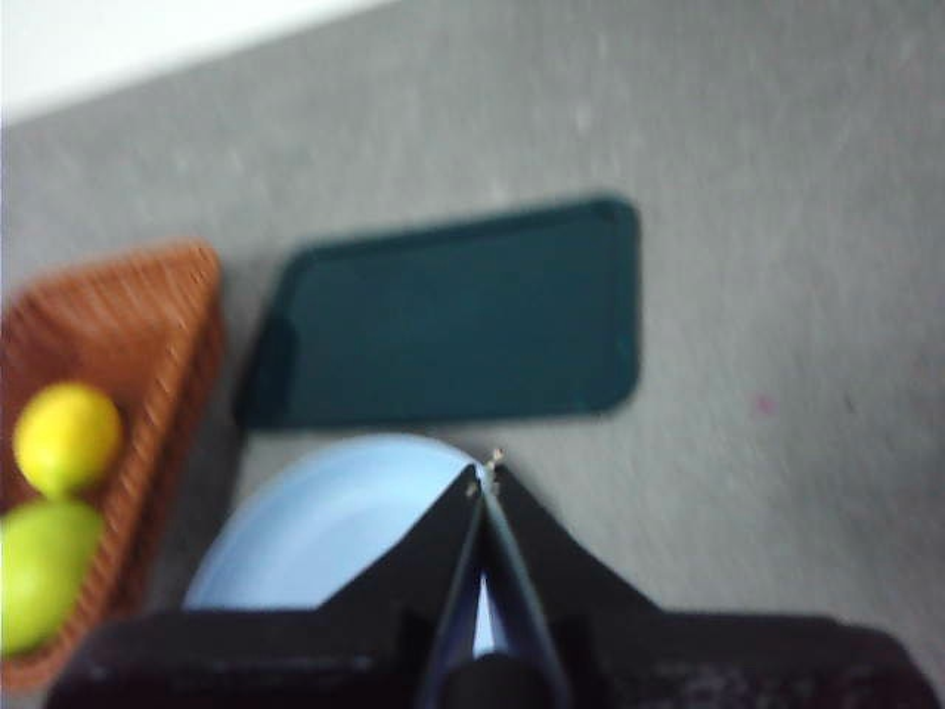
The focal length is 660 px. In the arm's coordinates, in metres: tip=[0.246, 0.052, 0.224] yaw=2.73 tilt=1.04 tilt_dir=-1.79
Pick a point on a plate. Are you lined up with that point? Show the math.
Plate: pixel (327, 533)
Where the gripper would land, going straight down: (635, 702)
Error right in the picture ~ -0.159 m
Error up in the picture ~ 0.090 m
Picture right, in the arm's axes = (cos(yaw), sin(yaw)) = (cos(2.73), sin(2.73)) = (-0.916, 0.400)
Picture up, in the arm's axes = (-sin(yaw), cos(yaw)) = (-0.400, -0.916)
Move = error right * picture right + error up * picture up = -0.159 * (-0.916, 0.400) + 0.090 * (-0.400, -0.916) = (0.110, -0.146) m
Target = tip + move = (0.246, 0.052) + (0.110, -0.146) = (0.356, -0.094) m
Distance to move = sqrt(0.110**2 + (-0.146)**2) = 0.183 m
Lined up (within 0.02 m)? 0.183 >= 0.02, so no
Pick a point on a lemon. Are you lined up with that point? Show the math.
Lemon: pixel (67, 437)
Where the gripper would land, going straight down: (635, 702)
Error right in the picture ~ -0.309 m
Error up in the picture ~ 0.146 m
Picture right, in the arm's axes = (cos(yaw), sin(yaw)) = (cos(2.73), sin(2.73)) = (-0.916, 0.400)
Picture up, in the arm's axes = (-sin(yaw), cos(yaw)) = (-0.400, -0.916)
Move = error right * picture right + error up * picture up = -0.309 * (-0.916, 0.400) + 0.146 * (-0.400, -0.916) = (0.225, -0.257) m
Target = tip + move = (0.246, 0.052) + (0.225, -0.257) = (0.471, -0.205) m
Distance to move = sqrt(0.225**2 + (-0.257)**2) = 0.342 m
Lined up (within 0.02 m)? 0.342 >= 0.02, so no
